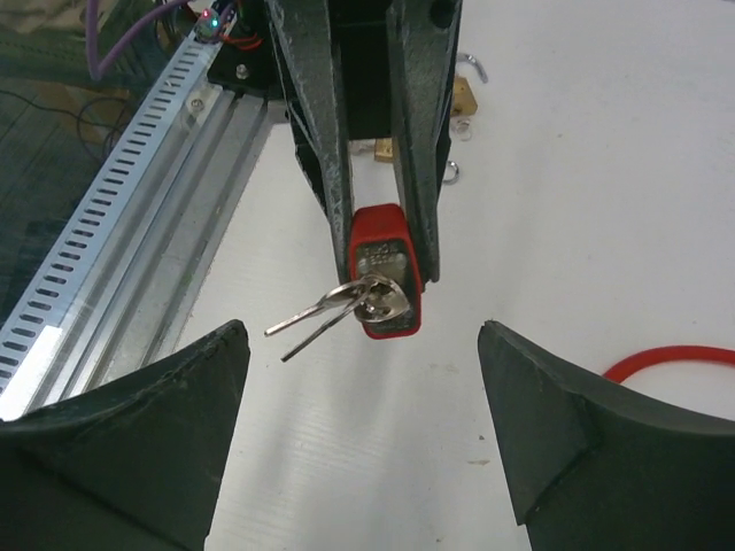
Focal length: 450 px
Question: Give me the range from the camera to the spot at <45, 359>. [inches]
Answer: 12.6

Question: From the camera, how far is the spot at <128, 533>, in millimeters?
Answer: 78

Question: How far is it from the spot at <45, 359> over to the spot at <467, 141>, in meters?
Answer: 0.397

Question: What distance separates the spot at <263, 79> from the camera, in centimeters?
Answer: 43.7

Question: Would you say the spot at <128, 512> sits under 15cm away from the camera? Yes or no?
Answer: yes

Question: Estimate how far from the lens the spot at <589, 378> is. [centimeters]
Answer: 9.6

